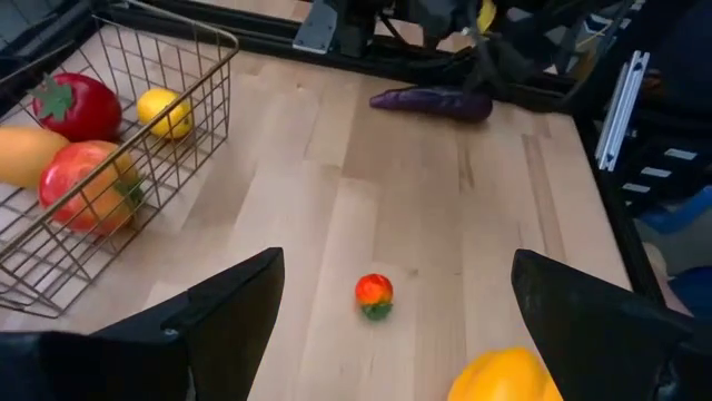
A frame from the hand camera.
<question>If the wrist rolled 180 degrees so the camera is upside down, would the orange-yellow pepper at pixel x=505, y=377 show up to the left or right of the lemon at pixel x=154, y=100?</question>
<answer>left</answer>
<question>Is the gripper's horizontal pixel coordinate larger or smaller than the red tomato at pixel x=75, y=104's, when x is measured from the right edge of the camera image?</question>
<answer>smaller</answer>
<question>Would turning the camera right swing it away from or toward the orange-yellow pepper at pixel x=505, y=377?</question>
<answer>toward</answer>
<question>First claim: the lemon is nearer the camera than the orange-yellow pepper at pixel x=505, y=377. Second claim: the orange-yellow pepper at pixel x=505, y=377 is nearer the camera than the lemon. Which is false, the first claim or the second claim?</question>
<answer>the first claim</answer>
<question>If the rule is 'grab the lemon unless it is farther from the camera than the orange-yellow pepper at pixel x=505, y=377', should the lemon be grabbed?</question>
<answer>no</answer>
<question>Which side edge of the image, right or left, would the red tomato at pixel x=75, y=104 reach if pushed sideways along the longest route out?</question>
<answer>right</answer>
